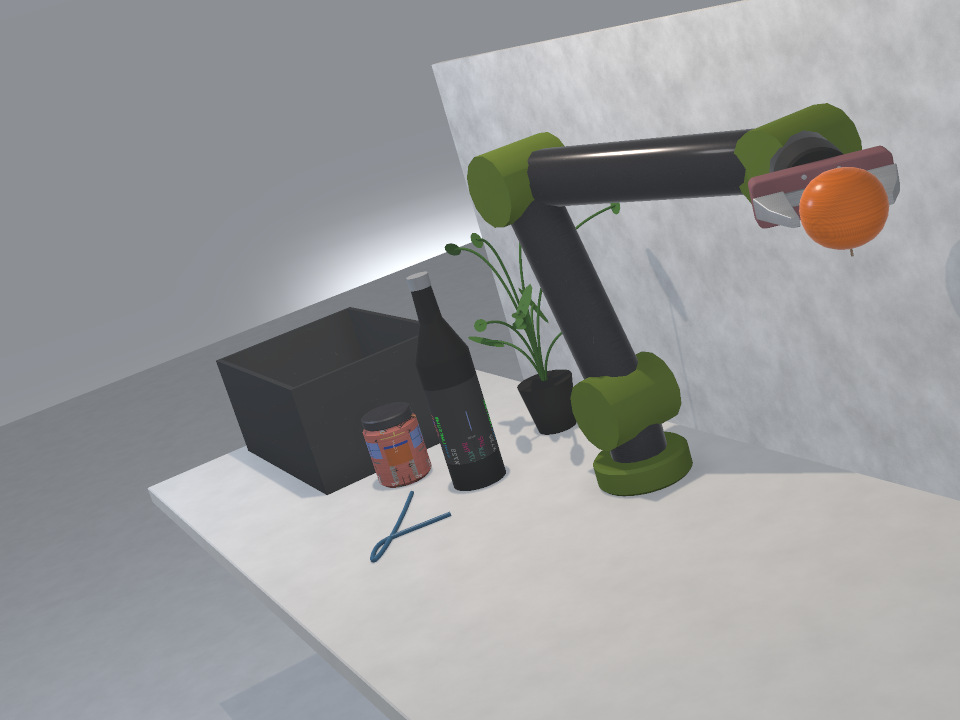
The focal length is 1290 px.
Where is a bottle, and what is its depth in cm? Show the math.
Location: (454, 395)
Endpoints: (416, 273), (482, 487)
Apparent size = √((482 - 416)² + (487 - 273)²) = 224 px
Physical size ≈ 30.6 cm
Distance = focal length · physical size / apparent size = 1290 · 30.6 / 224 = 176.2 cm
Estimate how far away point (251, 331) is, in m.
6.463
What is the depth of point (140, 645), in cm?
319.4
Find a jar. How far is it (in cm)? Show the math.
Location: (396, 445)
Endpoints: (382, 405), (409, 484)
Apparent size = √((409 - 382)² + (484 - 405)²) = 83 px
Physical size ≈ 12.0 cm
Distance = focal length · physical size / apparent size = 1290 · 12.0 / 83 = 186.5 cm
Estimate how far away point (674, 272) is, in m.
1.931
